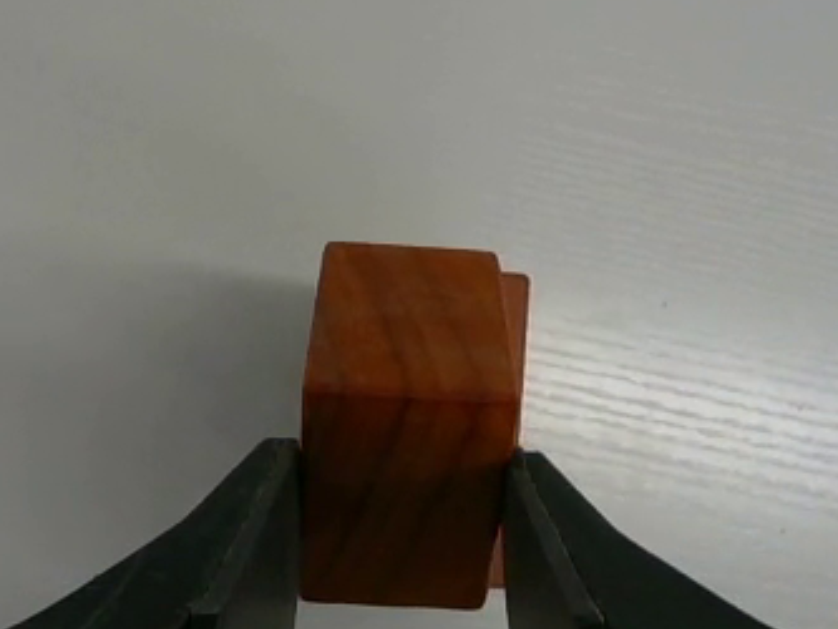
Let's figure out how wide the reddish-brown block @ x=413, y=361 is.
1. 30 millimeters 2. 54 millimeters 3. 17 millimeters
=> 1
